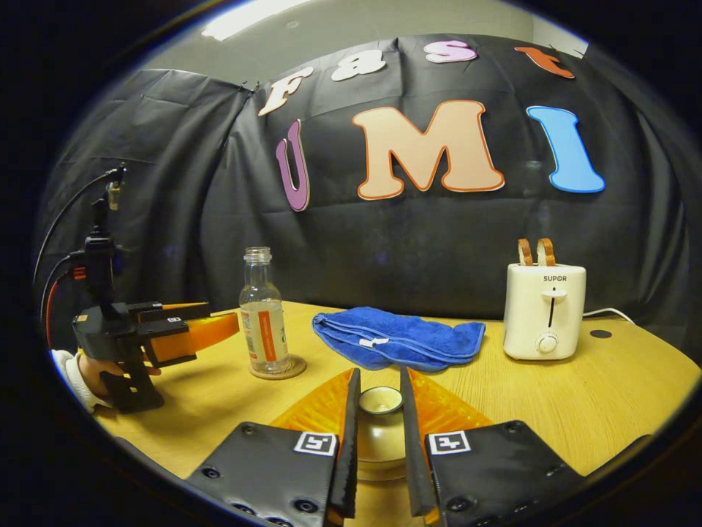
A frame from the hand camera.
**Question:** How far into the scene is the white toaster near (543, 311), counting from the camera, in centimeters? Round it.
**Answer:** Somewhere near 26 cm.

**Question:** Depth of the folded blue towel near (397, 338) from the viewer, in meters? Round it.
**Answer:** I'd say 0.42 m.

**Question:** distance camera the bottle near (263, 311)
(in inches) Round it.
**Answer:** The depth is 12 in.

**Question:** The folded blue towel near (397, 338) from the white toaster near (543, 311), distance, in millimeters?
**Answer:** Around 268 mm.

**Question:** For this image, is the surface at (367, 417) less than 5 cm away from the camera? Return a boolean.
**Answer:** False

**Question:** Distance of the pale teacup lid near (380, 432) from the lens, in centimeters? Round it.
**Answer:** Looks like 9 cm.

